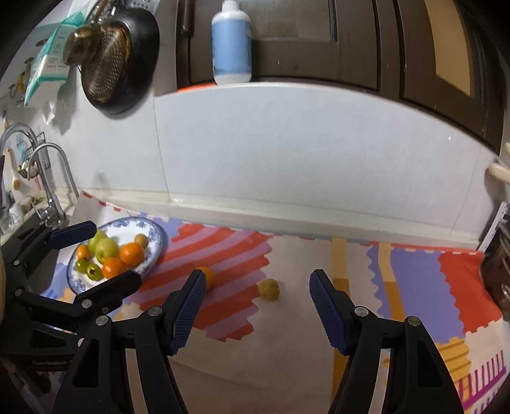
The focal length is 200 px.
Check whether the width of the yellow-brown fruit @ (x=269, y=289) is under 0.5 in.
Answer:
nope
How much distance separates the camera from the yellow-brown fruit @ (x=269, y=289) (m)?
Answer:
about 0.231 m
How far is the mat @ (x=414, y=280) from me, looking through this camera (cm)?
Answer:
about 24.0 cm
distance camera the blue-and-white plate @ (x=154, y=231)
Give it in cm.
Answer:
about 34.1 cm
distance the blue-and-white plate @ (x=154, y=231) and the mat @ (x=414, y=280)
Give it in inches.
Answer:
about 18.9 in
